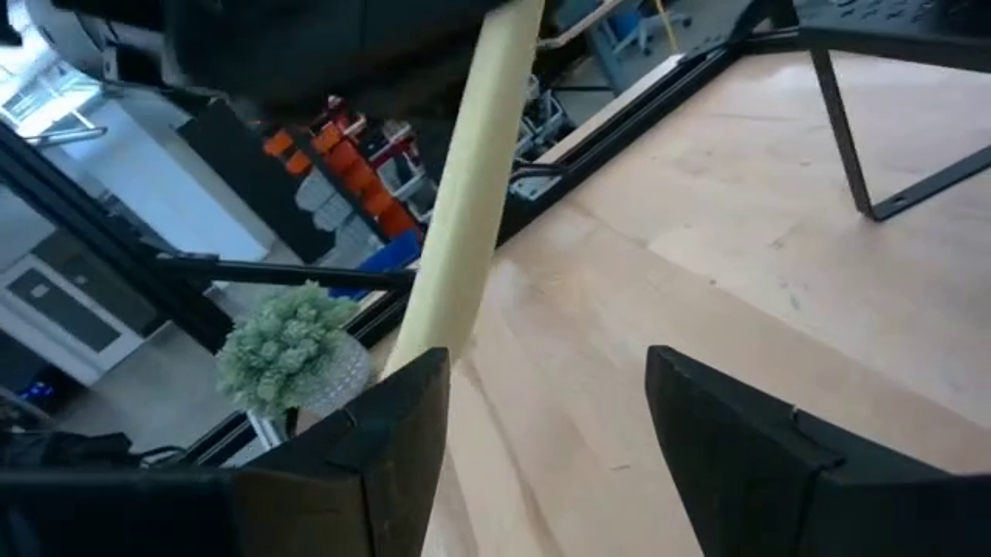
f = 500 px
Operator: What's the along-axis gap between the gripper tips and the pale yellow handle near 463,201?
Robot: 1.2 centimetres
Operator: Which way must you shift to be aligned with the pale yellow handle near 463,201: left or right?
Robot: Left
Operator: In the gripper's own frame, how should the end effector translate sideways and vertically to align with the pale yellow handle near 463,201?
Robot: Left 1.8 centimetres, up 3.4 centimetres
